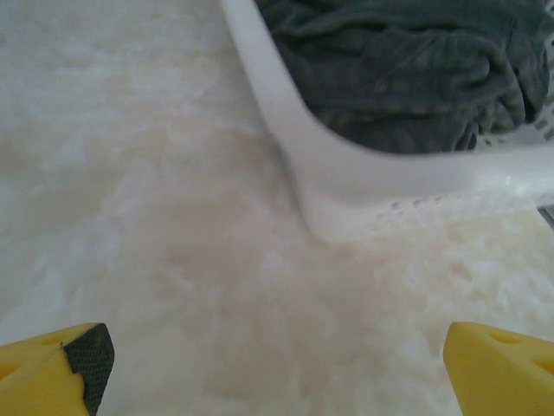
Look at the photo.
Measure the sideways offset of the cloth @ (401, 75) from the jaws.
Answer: Right: 6.6 centimeters.
